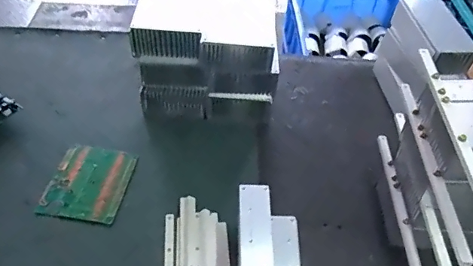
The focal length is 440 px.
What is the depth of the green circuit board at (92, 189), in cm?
72.0
